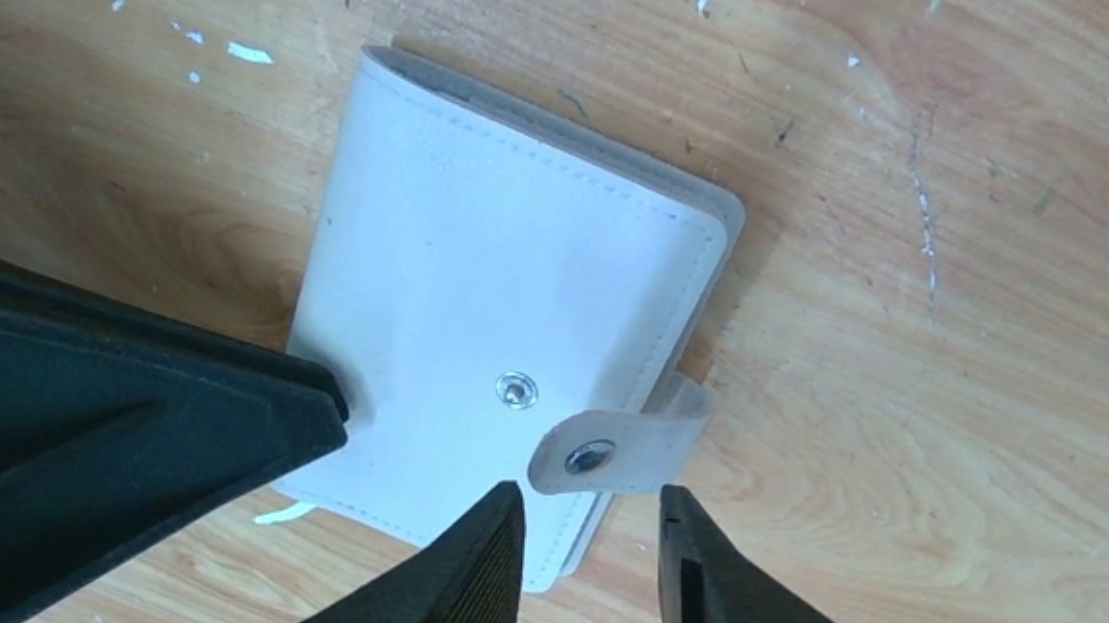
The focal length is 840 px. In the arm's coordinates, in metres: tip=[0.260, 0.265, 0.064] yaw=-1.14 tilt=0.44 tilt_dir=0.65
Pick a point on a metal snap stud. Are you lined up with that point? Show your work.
Metal snap stud: at (589, 453)
Spot straight below the gripper: (598, 480)
Gap right in the image ≈ -0.002 m
Gap up in the image ≈ 0.006 m
Image right, in the arm's axes = (cos(yaw), sin(yaw)) = (cos(-1.14), sin(-1.14)) = (0.418, -0.909)
Image up, in the arm's axes = (-sin(yaw), cos(yaw)) = (0.909, 0.418)
Move = gap right · image right + gap up · image up = -0.002 · (0.418, -0.909) + 0.006 · (0.909, 0.418) = (0.005, 0.004) m
New position = tip + move = (0.260, 0.265) + (0.005, 0.004) = (0.265, 0.269) m
Distance to move = √(0.005² + 0.004²) = 0.006 m
Lined up (within 0.02 m)? 0.006 < 0.02, so yes
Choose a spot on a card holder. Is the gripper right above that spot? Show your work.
Card holder: at (515, 264)
Spot straight below the gripper: (598, 480)
Gap right in the image ≈ -0.017 m
Gap up in the image ≈ 0.037 m
Image right, in the arm's axes = (cos(yaw), sin(yaw)) = (cos(-1.14), sin(-1.14)) = (0.418, -0.909)
Image up, in the arm's axes = (-sin(yaw), cos(yaw)) = (0.909, 0.418)
Move = gap right · image right + gap up · image up = -0.017 · (0.418, -0.909) + 0.037 · (0.909, 0.418) = (0.027, 0.031) m
New position = tip + move = (0.260, 0.265) + (0.027, 0.031) = (0.287, 0.296) m
Distance to move = √(0.027² + 0.031²) = 0.041 m
Lined up (within 0.02 m)? 0.041 ≥ 0.02, so no
